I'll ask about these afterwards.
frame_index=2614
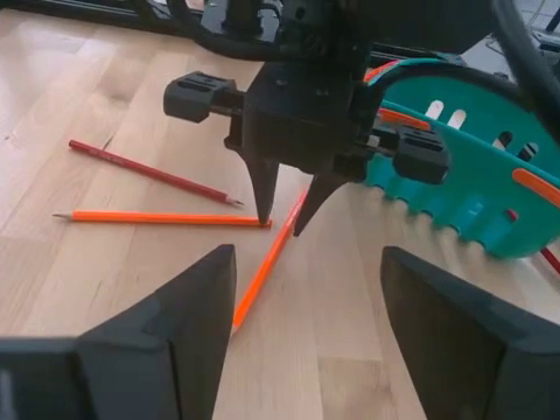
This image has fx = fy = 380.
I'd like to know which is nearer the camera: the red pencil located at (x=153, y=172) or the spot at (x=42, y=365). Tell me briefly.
The spot at (x=42, y=365).
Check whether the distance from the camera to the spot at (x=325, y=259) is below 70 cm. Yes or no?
yes
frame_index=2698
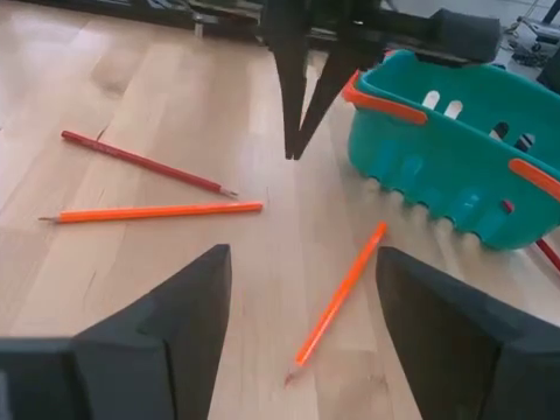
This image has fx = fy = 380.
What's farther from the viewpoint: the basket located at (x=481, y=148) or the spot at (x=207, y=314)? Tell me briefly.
The basket located at (x=481, y=148) is the farther one.
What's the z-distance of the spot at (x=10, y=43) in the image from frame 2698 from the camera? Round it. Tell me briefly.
45 cm or so.
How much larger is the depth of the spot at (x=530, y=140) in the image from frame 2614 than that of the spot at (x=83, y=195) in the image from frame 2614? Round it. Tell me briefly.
Around 9 cm, I think.
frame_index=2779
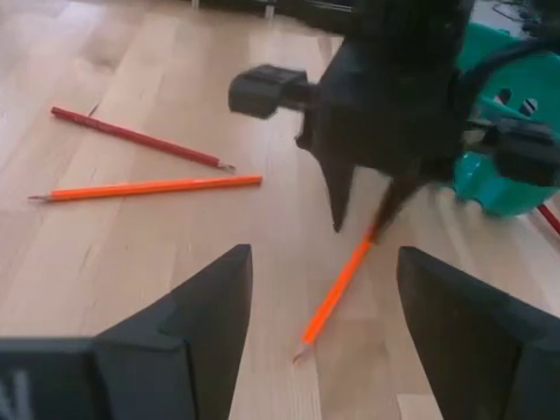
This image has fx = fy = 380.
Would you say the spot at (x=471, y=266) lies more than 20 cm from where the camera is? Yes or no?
yes
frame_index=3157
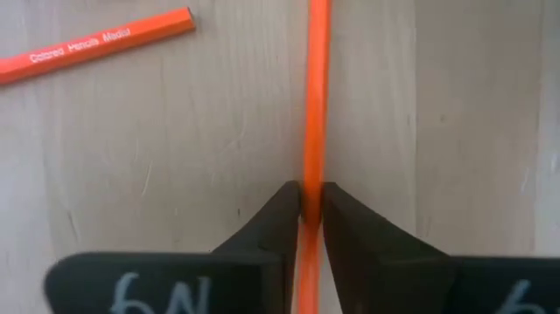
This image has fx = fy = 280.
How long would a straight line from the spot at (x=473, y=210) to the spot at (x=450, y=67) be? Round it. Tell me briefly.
Around 4 cm, point to point.
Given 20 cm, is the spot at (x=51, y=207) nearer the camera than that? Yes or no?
yes
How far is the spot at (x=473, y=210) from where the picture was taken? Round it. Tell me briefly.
Approximately 8 cm.
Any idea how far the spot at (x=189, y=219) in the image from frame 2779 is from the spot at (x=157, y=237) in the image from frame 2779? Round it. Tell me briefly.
That's roughly 3 cm.
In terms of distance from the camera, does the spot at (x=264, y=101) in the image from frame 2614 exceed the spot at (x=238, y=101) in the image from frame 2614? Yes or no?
no
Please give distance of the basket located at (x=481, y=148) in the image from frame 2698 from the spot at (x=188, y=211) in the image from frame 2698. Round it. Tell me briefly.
Roughly 23 cm.
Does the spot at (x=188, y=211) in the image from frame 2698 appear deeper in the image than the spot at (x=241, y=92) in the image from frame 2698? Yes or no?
no
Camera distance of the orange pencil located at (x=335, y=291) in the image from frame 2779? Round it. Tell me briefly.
Maybe 27 cm.
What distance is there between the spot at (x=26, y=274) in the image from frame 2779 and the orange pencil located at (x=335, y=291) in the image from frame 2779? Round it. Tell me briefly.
Approximately 20 cm.
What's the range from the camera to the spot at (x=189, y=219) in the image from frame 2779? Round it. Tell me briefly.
Looks like 29 cm.
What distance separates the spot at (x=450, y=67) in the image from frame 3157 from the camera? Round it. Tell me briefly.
8 cm from the camera.
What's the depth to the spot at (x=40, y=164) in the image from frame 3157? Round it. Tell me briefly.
Depth: 8 cm.
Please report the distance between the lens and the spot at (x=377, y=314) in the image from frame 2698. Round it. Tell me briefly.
28 cm or so.
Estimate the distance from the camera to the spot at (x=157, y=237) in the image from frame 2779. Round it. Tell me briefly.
Maybe 27 cm.
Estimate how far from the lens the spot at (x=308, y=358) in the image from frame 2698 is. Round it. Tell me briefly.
I'd estimate 25 cm.
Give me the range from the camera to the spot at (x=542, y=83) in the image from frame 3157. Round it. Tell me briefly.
Its depth is about 8 cm.
